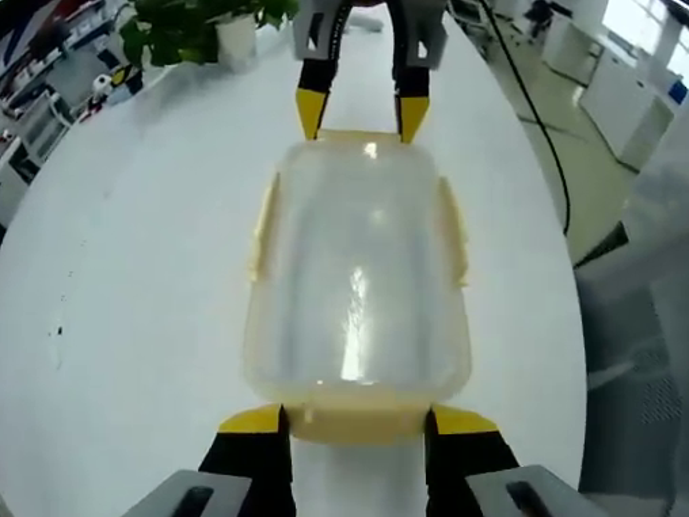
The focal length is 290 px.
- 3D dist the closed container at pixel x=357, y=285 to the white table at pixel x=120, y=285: 26.3cm
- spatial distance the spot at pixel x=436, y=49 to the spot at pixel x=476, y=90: 32.3cm
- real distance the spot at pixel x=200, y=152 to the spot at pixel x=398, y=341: 33.8cm
